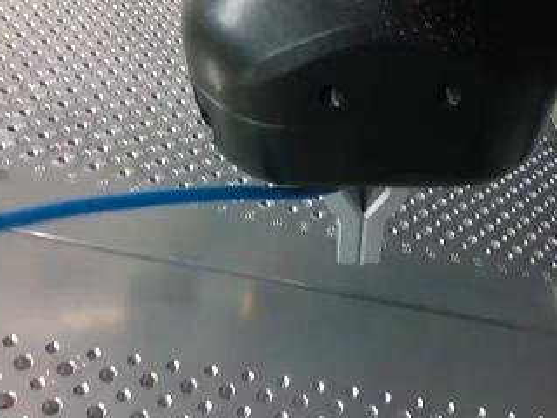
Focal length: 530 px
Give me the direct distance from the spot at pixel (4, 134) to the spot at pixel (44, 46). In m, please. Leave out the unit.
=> 0.122
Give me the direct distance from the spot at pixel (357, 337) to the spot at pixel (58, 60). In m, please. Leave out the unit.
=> 0.334
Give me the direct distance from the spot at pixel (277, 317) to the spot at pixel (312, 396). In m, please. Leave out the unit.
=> 0.052
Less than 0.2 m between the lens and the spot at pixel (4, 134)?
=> no
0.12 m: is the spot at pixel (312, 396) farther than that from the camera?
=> yes
